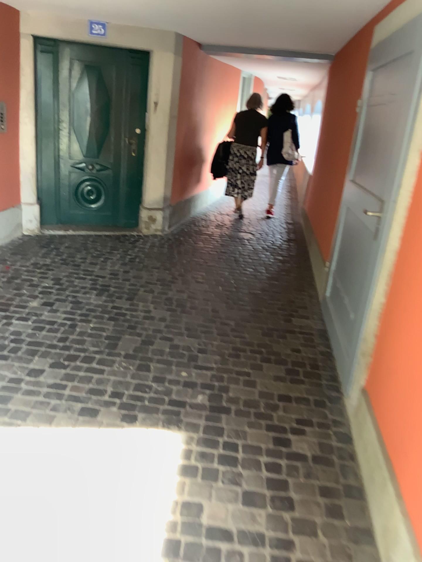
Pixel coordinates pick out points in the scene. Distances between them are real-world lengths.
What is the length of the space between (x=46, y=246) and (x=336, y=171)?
3016 mm

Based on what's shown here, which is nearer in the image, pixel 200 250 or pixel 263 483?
pixel 263 483

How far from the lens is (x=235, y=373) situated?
9.00 feet

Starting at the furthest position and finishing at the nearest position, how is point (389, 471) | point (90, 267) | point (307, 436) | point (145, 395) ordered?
1. point (90, 267)
2. point (145, 395)
3. point (307, 436)
4. point (389, 471)

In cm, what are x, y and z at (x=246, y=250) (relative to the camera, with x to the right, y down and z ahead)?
(38, -26, 495)

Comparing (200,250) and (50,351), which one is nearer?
(50,351)

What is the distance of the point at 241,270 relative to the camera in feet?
14.4

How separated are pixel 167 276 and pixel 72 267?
0.83m

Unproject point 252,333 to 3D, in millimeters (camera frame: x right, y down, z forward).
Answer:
(297, 410, 3240)

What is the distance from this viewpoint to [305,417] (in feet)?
7.84

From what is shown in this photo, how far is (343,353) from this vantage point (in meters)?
2.77

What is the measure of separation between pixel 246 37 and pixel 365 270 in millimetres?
3033

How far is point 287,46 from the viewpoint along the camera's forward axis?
15.1 ft

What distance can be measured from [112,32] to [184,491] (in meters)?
4.38

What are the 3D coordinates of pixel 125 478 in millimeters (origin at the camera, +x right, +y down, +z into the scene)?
(-345, 829, 1891)

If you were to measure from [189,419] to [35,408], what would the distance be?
0.74 m

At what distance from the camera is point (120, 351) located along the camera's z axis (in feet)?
9.34

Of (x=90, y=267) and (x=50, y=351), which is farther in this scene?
(x=90, y=267)

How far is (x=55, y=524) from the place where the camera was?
1.66 meters

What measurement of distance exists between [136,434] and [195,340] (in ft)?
3.36

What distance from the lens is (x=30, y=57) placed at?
441 cm

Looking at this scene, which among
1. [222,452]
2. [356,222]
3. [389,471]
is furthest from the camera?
[356,222]

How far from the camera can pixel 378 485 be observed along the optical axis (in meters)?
1.94
